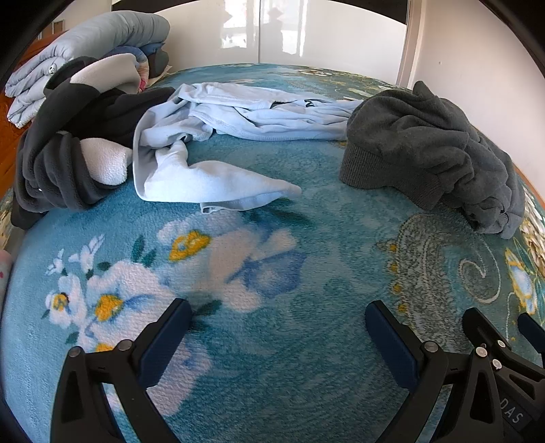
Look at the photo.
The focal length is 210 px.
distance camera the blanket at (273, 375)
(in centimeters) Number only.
7.7
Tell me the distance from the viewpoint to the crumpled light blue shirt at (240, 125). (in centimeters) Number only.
19.4
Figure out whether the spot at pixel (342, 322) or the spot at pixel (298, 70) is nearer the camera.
spot at pixel (342, 322)
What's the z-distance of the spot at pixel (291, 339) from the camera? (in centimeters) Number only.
8.7
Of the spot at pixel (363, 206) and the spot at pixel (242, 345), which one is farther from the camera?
spot at pixel (363, 206)
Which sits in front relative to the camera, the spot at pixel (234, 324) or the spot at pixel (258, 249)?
spot at pixel (234, 324)
